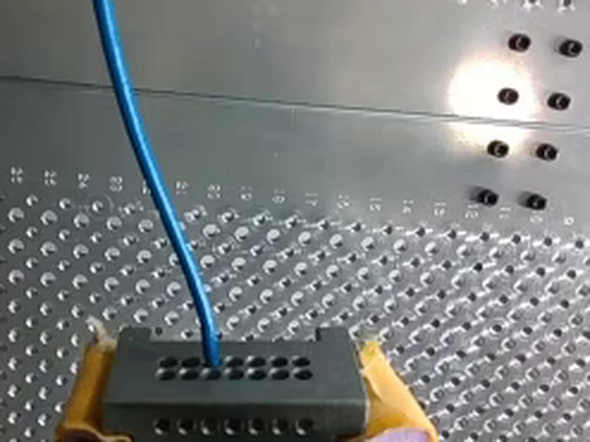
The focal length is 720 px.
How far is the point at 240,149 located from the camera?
0.43 metres

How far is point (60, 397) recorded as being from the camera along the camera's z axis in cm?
46.0

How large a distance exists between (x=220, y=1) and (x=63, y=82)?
10.2cm

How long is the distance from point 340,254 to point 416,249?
0.157 ft

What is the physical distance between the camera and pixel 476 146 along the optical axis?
1.472 feet

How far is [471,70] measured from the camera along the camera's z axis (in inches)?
17.21

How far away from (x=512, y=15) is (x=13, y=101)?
291mm

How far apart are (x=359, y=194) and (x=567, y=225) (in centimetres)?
13.1

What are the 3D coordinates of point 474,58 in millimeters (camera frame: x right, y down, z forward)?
(102, -93, 436)

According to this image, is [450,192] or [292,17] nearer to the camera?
[292,17]

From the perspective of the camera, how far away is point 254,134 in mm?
432

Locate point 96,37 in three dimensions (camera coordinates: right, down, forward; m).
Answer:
(-0.114, -0.106, 0.412)

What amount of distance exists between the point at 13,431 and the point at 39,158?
0.19 metres

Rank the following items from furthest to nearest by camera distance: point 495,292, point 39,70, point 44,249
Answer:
point 495,292 > point 44,249 > point 39,70

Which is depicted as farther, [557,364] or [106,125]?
[557,364]

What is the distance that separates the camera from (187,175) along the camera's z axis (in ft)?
1.42

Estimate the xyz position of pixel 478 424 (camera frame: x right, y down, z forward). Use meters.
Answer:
(0.124, 0.138, 0.497)

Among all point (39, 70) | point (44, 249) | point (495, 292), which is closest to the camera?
point (39, 70)

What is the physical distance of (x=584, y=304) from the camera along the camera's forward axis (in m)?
0.48

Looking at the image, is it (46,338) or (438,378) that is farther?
(438,378)

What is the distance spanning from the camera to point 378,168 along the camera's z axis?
0.45 meters

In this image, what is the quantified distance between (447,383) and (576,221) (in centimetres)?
13.1

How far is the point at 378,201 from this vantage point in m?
0.45
